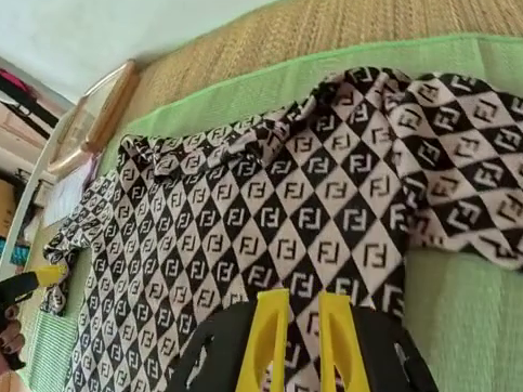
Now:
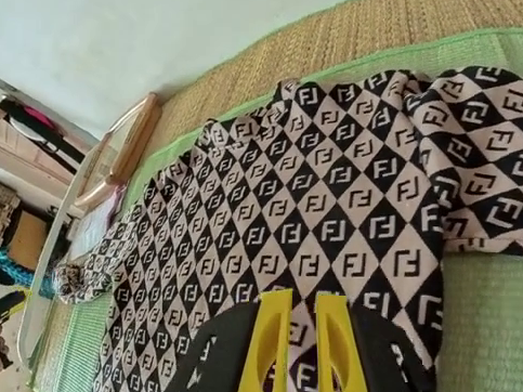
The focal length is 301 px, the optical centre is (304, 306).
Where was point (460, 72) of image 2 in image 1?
[437, 77]
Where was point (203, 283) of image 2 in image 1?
[184, 259]
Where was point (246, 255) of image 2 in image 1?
[227, 235]
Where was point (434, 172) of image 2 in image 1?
[404, 174]
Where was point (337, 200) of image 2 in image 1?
[314, 190]
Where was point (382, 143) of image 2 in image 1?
[359, 138]
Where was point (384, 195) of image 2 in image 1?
[358, 189]
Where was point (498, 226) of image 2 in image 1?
[456, 228]
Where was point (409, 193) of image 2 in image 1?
[381, 190]
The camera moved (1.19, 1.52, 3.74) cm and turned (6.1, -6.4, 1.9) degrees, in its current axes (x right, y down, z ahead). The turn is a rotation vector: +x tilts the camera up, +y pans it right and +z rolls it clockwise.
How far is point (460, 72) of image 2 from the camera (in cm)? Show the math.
In image 1: (437, 77)
Lens distortion: too large to triangulate
Estimated depth ≈ 26.9 cm
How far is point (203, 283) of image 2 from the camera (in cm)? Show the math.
In image 1: (184, 259)
Lens distortion: too large to triangulate
Estimated depth ≈ 43.1 cm
